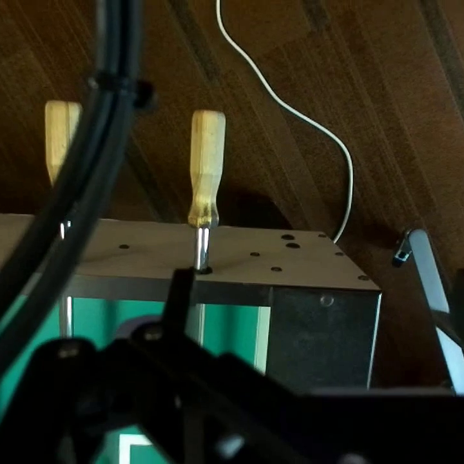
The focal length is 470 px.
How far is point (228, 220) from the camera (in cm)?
140.0
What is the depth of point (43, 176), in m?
1.336
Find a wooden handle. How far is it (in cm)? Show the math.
Pixel: (207, 120)
Endpoints: (204, 227), (209, 110)
Size in the image = √((209 − 204)² + (227 − 110)²) = 117 px
Real size ≈ 12.3 cm
Depth = focal length × real size ÷ size in the image = 470 × 12.3 ÷ 117 = 49.4 cm
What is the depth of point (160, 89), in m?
1.307
